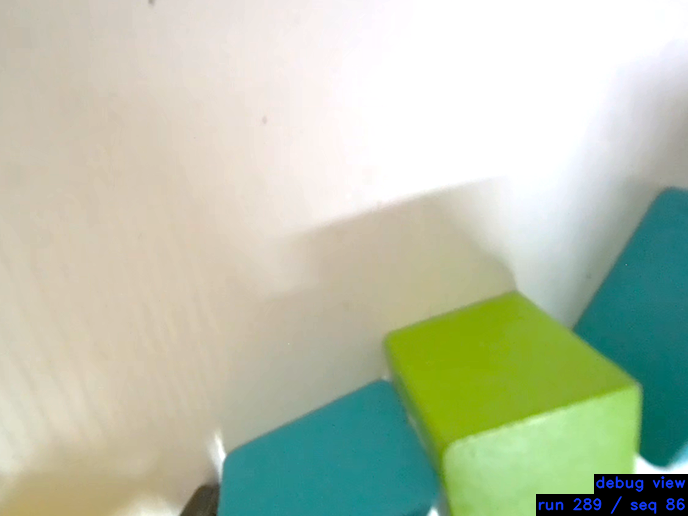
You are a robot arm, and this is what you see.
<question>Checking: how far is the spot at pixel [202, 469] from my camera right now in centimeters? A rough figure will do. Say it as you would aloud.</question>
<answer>nine centimetres</answer>
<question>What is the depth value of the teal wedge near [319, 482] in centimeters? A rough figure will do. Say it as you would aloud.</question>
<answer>seven centimetres</answer>
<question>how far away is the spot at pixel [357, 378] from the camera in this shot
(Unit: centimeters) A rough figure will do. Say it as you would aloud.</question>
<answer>nine centimetres</answer>
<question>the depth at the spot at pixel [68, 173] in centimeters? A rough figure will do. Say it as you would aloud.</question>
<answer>seven centimetres</answer>
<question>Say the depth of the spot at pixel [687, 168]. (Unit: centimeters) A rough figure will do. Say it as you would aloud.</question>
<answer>nine centimetres</answer>
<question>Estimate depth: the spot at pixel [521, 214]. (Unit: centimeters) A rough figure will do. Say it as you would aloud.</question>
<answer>eight centimetres</answer>
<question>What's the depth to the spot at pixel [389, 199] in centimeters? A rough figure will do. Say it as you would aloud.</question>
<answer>eight centimetres</answer>
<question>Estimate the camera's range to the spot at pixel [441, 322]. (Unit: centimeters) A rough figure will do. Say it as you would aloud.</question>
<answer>eight centimetres</answer>
